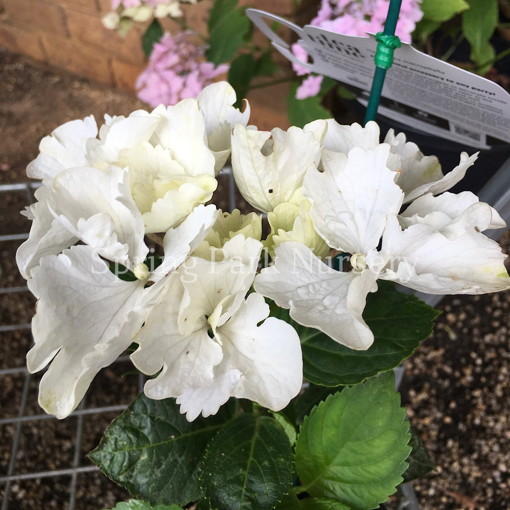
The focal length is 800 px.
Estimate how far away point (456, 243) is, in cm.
34.6
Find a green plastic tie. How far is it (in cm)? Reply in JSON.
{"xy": [385, 49], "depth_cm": 38.7}
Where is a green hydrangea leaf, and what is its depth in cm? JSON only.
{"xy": [158, 449], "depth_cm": 43.6}
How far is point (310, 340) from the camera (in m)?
0.44
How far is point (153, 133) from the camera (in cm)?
38.0
